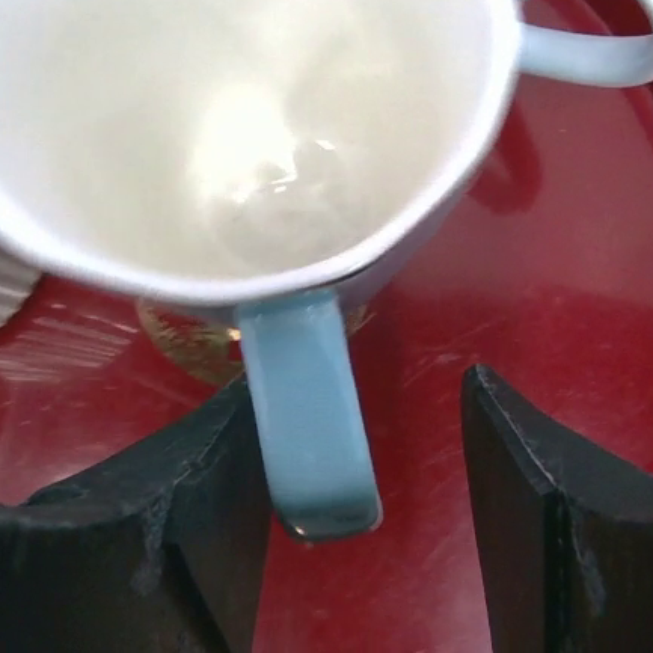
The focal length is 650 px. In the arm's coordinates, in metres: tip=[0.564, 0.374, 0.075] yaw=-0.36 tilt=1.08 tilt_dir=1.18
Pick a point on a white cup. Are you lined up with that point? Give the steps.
White cup: at (145, 65)
Spot straight below the gripper: (364, 391)
Gap right in the picture ≈ -0.036 m
Gap up in the picture ≈ 0.043 m
Picture right, in the arm's axes = (cos(yaw), sin(yaw)) = (cos(-0.36), sin(-0.36)) = (0.936, -0.352)
Picture up, in the arm's axes = (-sin(yaw), cos(yaw)) = (0.352, 0.936)
Move = gap right * picture right + gap up * picture up = -0.036 * (0.936, -0.352) + 0.043 * (0.352, 0.936) = (-0.019, 0.053) m
Goal = tip + move = (0.564, 0.374) + (-0.019, 0.053) = (0.545, 0.427) m
Length of the move = sqrt((-0.019)^2 + 0.053^2) = 0.056 m
Lined up (within 0.02 m)? 0.056 >= 0.02, so no
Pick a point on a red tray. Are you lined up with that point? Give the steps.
Red tray: at (597, 276)
Spot straight below the gripper: (364, 391)
Gap right in the picture ≈ 0.073 m
Gap up in the picture ≈ 0.036 m
Picture right, in the arm's axes = (cos(yaw), sin(yaw)) = (cos(-0.36), sin(-0.36)) = (0.936, -0.352)
Picture up, in the arm's axes = (-sin(yaw), cos(yaw)) = (0.352, 0.936)
Move = gap right * picture right + gap up * picture up = 0.073 * (0.936, -0.352) + 0.036 * (0.352, 0.936) = (0.081, 0.008) m
Goal = tip + move = (0.564, 0.374) + (0.081, 0.008) = (0.645, 0.382) m
Length of the move = sqrt(0.081^2 + 0.008^2) = 0.081 m
Lined up (within 0.02 m)? 0.081 >= 0.02, so no
